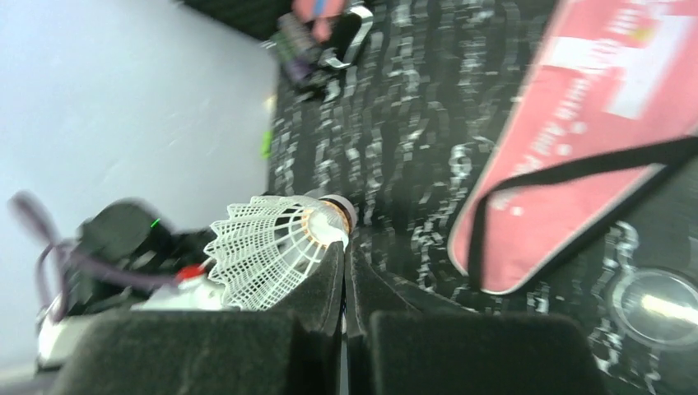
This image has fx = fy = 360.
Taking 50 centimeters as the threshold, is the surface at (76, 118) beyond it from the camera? Yes.
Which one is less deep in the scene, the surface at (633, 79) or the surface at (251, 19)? surface at (633, 79)
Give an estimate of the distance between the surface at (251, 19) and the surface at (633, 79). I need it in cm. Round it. 71
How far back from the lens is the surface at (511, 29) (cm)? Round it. 40
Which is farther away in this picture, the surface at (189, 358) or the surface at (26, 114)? surface at (26, 114)
